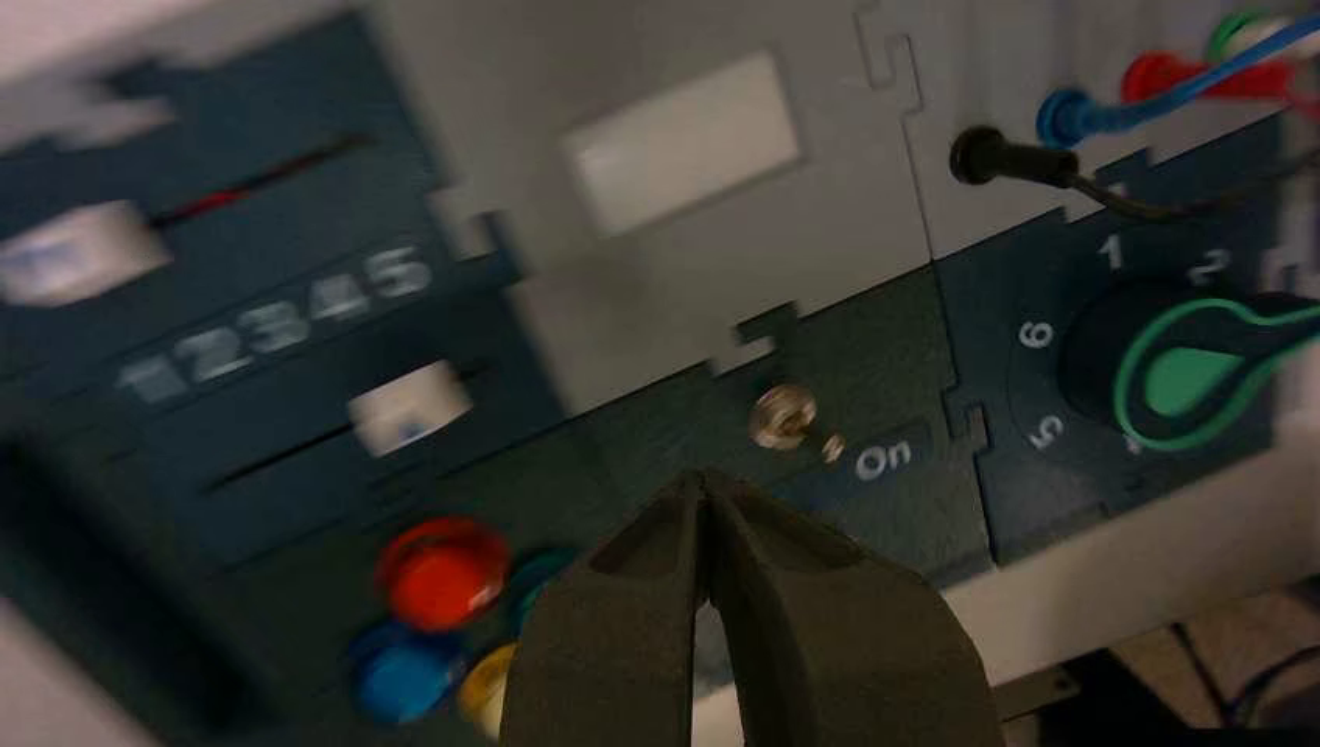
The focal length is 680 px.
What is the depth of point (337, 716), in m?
0.191
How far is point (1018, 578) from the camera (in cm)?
33.5
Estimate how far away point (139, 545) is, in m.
0.162
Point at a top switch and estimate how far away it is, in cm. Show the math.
Pixel: (785, 419)
Edge pixels: (793, 448), (807, 389)
Apparent span = √((807 - 793)² + (448 - 389)²) = 61 px
True span ≈ 1.7 cm
Distance from the camera = focal length × true span / apparent span = 680 × 1.7 / 61 = 19.0 cm
